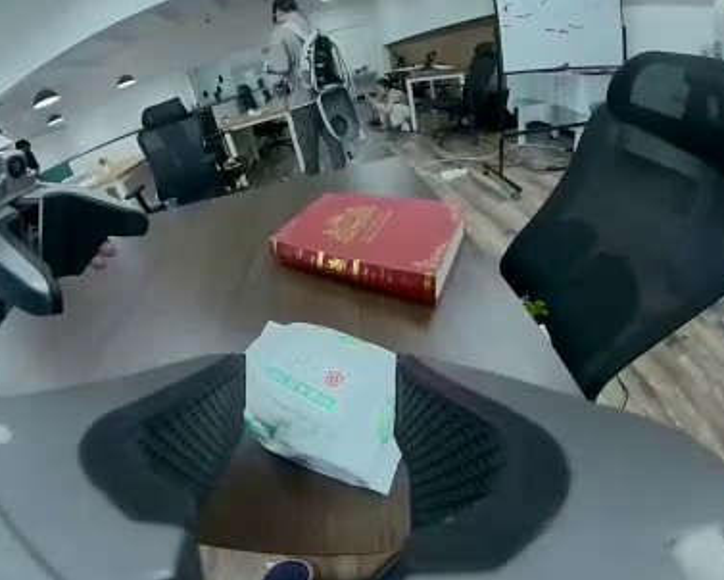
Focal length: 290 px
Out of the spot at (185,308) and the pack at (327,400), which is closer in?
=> the pack at (327,400)
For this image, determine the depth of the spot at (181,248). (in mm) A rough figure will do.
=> 591 millimeters
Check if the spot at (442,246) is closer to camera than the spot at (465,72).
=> yes
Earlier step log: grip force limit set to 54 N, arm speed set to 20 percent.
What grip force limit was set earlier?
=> 54 N
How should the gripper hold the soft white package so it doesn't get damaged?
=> Close gently on its sides with light force, since the soft wrapper can crush or tear if squeezed hard.
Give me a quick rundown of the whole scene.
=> It's an office with a dark wooden table in front, holding a thick red book and a white soft package between the gripper's two black fingers. Black mesh chairs stand around the table. Further back there are desks, a whiteboard on a wheeled stand, a standing person with a backpack and someone crouching.
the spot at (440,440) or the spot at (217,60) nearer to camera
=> the spot at (440,440)
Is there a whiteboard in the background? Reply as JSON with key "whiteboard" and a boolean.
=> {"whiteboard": true}
